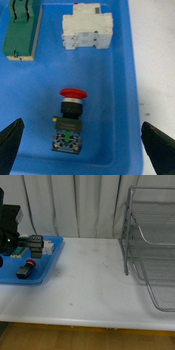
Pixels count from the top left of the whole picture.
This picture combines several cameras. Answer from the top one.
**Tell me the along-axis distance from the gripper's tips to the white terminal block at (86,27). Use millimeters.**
160

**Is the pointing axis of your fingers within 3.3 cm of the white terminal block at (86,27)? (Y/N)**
N

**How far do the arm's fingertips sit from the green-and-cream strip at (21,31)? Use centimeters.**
19.3

